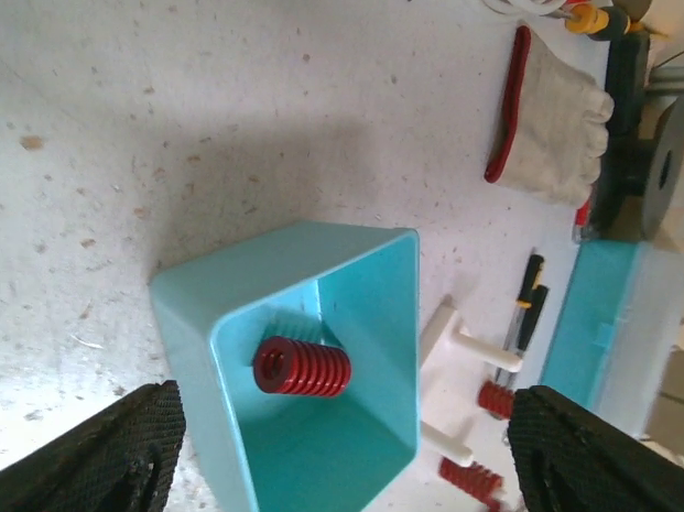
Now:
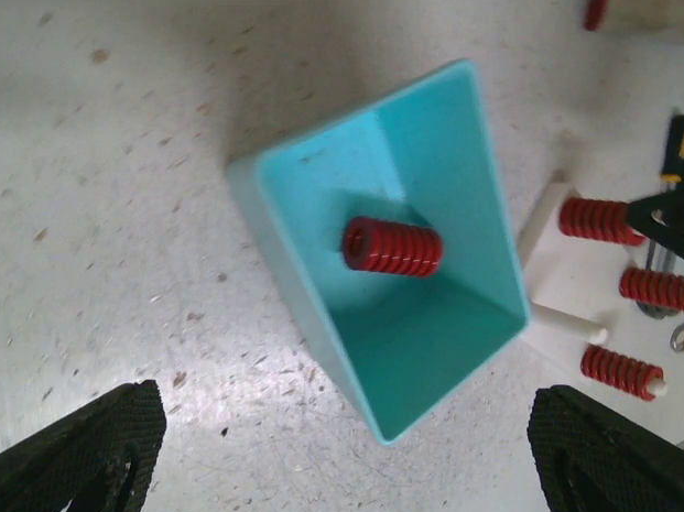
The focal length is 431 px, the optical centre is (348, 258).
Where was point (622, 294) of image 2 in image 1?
[479, 404]
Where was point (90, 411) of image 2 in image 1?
on the gripper
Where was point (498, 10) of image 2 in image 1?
[426, 154]
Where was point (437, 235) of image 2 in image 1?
[347, 357]
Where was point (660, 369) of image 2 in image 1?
[502, 478]
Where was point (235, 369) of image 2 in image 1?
hidden
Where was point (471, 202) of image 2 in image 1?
[389, 340]
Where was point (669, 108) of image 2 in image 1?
[530, 248]
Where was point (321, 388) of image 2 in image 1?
[202, 505]
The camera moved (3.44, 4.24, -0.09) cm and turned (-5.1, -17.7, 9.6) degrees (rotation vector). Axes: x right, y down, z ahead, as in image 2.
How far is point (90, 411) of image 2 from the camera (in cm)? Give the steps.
In image 1: it moves with the camera, so can't triangulate
Depth by eye ≈ 7.4 cm
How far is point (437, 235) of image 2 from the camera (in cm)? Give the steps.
In image 1: (347, 357)
Lens distortion: small
Without the rotation = (347, 357) rotated by (5.1, 17.7, -9.6) degrees = (497, 309)
Parallax in y = 309 − 235 = 74 px
Pixels from centre = 309 − 258 = 51 px
Depth = (focal length × move down − pixels from centre × move ahead) ÷ parallax = (431 × 4.24 − 51 × (-0.09)) ÷ 74 = (1827.44 − (-4.59)) ÷ 74 = 1832.03 ÷ 74 = 24.8 cm
